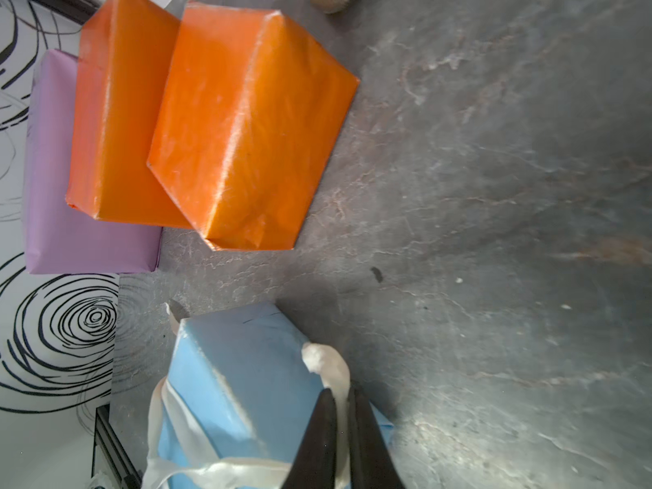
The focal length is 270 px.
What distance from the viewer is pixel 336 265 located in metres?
0.207

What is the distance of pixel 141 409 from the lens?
453 mm

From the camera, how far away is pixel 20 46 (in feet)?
1.633

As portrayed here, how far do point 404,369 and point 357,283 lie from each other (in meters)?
0.059

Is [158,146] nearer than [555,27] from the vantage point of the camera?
No

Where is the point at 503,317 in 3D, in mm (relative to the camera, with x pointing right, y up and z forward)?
(91, -35, 134)

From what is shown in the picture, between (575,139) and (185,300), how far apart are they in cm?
40.4

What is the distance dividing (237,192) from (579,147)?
180 millimetres

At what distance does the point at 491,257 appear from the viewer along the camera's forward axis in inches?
5.47

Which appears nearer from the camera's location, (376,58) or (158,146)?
(376,58)

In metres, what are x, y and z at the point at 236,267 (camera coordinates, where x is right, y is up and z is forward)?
(-0.093, -0.022, 0.295)

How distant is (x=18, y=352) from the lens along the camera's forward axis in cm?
52.4

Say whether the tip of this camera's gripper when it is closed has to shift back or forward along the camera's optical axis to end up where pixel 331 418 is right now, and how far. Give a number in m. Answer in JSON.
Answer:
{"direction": "back", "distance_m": 0.019}

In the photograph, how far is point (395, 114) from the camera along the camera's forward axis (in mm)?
180

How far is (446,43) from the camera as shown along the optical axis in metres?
0.159

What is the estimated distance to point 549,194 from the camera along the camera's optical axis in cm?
12.4

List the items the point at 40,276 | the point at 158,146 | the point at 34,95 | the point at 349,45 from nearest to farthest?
the point at 349,45, the point at 158,146, the point at 34,95, the point at 40,276

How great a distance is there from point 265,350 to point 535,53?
8.69 inches

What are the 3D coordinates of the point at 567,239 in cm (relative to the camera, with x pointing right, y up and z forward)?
(11.1, 0.2, 11.9)

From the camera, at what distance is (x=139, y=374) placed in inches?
18.38

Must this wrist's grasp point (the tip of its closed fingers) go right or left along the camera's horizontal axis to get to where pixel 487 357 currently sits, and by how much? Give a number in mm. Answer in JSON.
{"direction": "right", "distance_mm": 79}

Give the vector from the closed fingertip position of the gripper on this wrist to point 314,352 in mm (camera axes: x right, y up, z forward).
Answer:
(-11, 8, 22)

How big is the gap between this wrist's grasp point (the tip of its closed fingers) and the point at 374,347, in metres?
0.092

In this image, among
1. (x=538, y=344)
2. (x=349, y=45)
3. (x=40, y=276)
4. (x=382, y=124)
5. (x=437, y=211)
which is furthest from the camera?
(x=40, y=276)

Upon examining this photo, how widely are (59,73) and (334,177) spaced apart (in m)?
0.333

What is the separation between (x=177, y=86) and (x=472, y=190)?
225 millimetres

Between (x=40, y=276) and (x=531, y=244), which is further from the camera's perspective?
(x=40, y=276)
